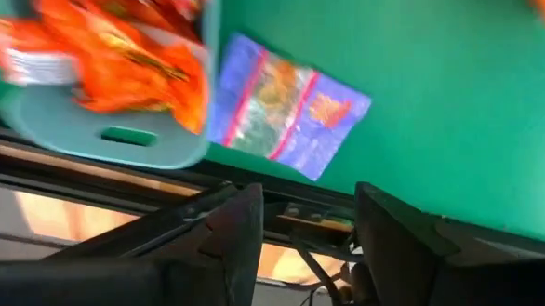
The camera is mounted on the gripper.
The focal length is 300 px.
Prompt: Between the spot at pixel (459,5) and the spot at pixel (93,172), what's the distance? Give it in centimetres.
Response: 28.1 centimetres.

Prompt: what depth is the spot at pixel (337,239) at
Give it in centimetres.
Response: 27.1 centimetres.

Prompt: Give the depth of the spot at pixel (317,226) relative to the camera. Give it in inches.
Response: 10.3 inches.

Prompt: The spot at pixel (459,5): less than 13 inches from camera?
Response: Yes.

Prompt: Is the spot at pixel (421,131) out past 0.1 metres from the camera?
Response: Yes.

